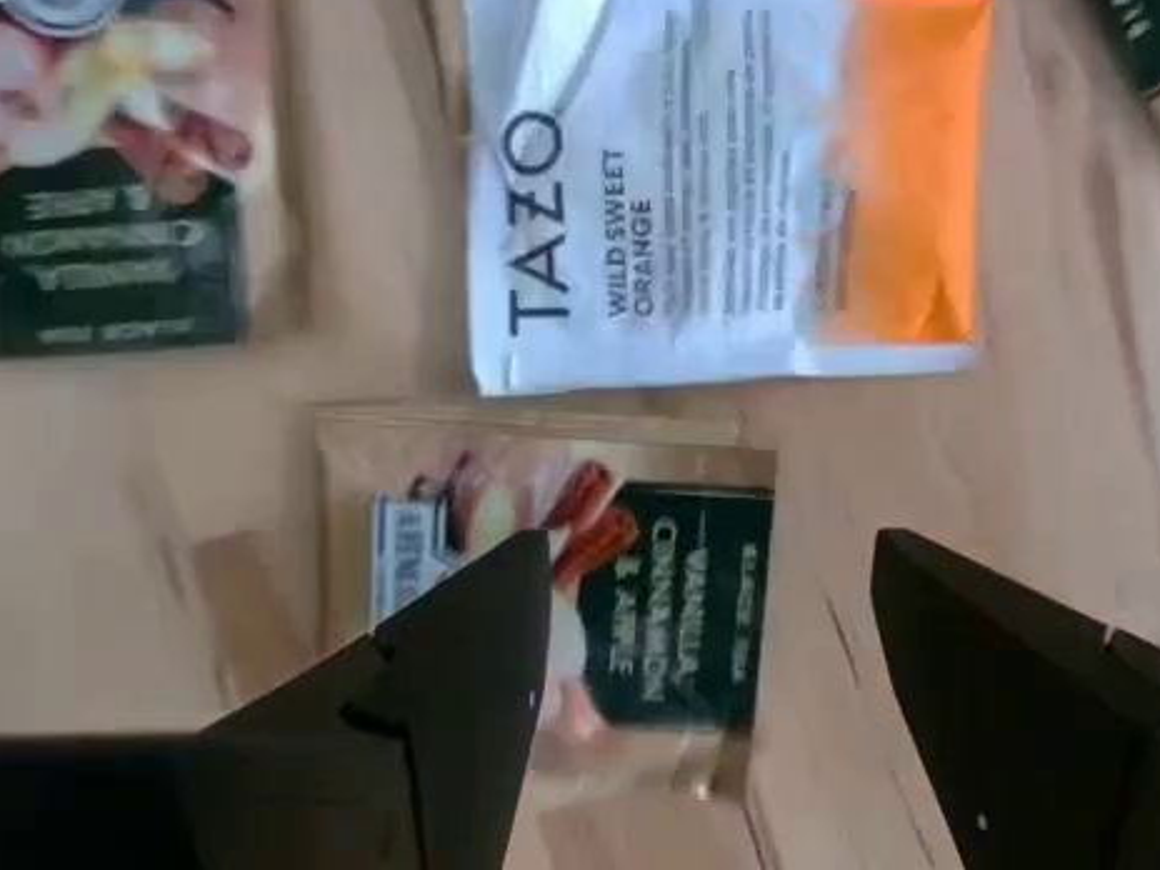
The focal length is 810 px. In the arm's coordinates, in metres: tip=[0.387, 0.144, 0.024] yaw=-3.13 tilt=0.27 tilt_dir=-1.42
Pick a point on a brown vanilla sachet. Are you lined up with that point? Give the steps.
Brown vanilla sachet: pixel (586, 608)
Spot straight below the gripper: (719, 517)
Offset right in the picture ≈ -0.022 m
Offset up in the picture ≈ -0.015 m
Picture right, in the arm's axes = (cos(yaw), sin(yaw)) = (cos(-3.13), sin(-3.13)) = (-1.000, -0.012)
Picture up, in the arm's axes = (-sin(yaw), cos(yaw)) = (0.012, -1.000)
Move = offset right * picture right + offset up * picture up = -0.022 * (-1.000, -0.012) + (-0.015) * (0.012, -1.000) = (0.022, 0.015) m
Goal = tip + move = (0.387, 0.144) + (0.022, 0.015) = (0.409, 0.159) m
Distance to move = sqrt(0.022^2 + 0.015^2) = 0.027 m
Lined up (within 0.02 m)? 0.027 >= 0.02, so no
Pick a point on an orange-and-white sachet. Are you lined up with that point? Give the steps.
Orange-and-white sachet: pixel (723, 183)
Spot straight below the gripper: (719, 517)
Offset right in the picture ≈ 0.000 m
Offset up in the picture ≈ 0.054 m
Picture right, in the arm's axes = (cos(yaw), sin(yaw)) = (cos(-3.13), sin(-3.13)) = (-1.000, -0.012)
Picture up, in the arm's axes = (-sin(yaw), cos(yaw)) = (0.012, -1.000)
Move = offset right * picture right + offset up * picture up = 0.000 * (-1.000, -0.012) + 0.054 * (0.012, -1.000) = (0.001, -0.054) m
Goal = tip + move = (0.387, 0.144) + (0.001, -0.054) = (0.388, 0.090) m
Distance to move = sqrt(0.001^2 + (-0.054)^2) = 0.054 m
Lined up (within 0.02 m)? 0.054 >= 0.02, so no
